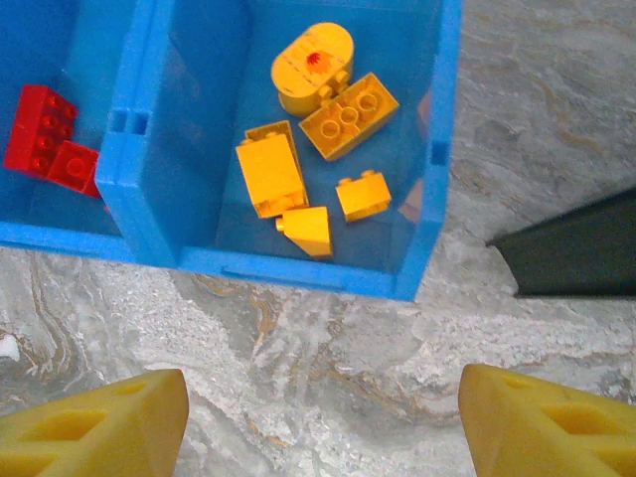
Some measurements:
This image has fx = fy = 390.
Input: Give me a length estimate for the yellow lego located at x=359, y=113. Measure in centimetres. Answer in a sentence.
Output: My estimate is 6.3 cm.
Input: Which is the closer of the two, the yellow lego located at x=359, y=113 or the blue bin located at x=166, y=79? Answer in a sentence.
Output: The blue bin is closer.
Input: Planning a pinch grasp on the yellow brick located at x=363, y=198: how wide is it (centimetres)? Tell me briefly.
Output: 3.2 cm or so.
